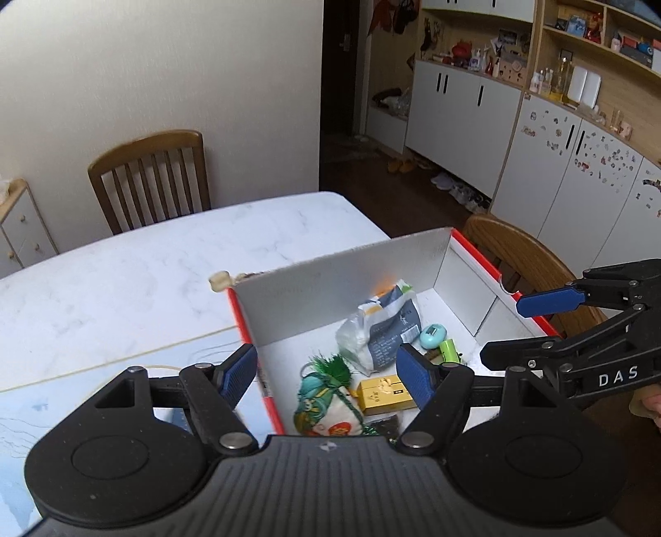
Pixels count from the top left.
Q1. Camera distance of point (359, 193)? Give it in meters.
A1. 2.109

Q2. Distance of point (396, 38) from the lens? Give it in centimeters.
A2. 204.3

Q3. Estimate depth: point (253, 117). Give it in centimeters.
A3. 105.6

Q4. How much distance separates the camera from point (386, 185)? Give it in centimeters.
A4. 222.0

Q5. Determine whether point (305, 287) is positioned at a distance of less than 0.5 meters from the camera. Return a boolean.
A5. True

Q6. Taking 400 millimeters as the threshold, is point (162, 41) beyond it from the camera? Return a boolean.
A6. True

